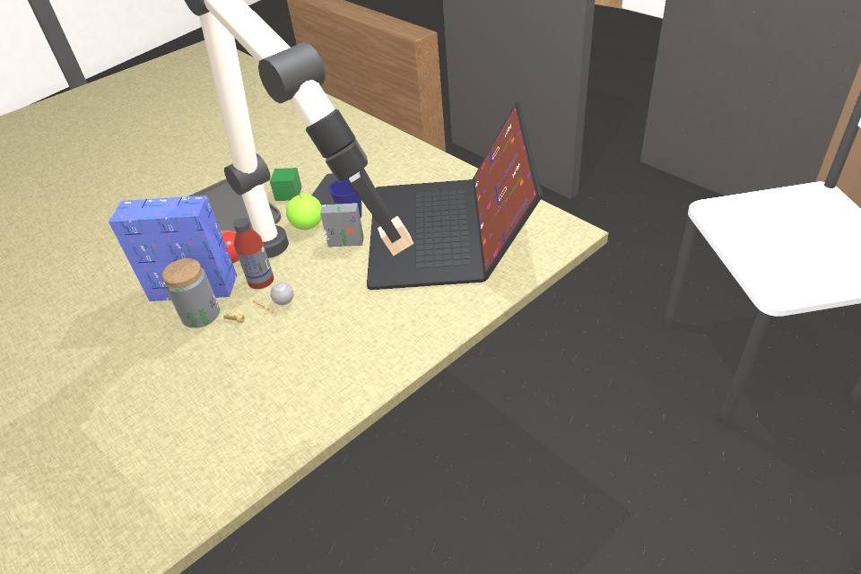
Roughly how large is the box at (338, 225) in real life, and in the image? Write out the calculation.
Real span: about 7.9 cm
Endpoints: (323, 226), (360, 224)
Span in pixels = sqrt((360 - 323)^2 + (226 - 224)^2) = 37 px
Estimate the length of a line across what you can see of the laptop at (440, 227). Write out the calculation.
Real span: about 38.9 cm
Endpoints: (368, 272), (536, 169)
Span in pixels = sqrt((536 - 368)^2 + (272 - 169)^2) = 197 px
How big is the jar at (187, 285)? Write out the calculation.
Real span: about 13.3 cm
Endpoints: (176, 261), (207, 325)
Span in pixels = sqrt((207 - 176)^2 + (325 - 261)^2) = 71 px
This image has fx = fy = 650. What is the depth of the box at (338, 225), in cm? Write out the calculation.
Depth = focal length * real span / span in pixels = 650 * 7.9 / 37 = 138.8 cm
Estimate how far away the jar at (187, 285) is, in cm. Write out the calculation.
Depth = focal length * real span / span in pixels = 650 * 13.3 / 71 = 121.8 cm
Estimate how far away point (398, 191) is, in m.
1.52
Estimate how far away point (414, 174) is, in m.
1.59
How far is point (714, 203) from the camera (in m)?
1.78
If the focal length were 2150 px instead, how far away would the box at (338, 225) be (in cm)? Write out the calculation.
Depth = focal length * real span / span in pixels = 2150 * 7.9 / 37 = 459.1 cm
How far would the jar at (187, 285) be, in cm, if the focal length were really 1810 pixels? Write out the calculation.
Depth = focal length * real span / span in pixels = 1810 * 13.3 / 71 = 339.1 cm
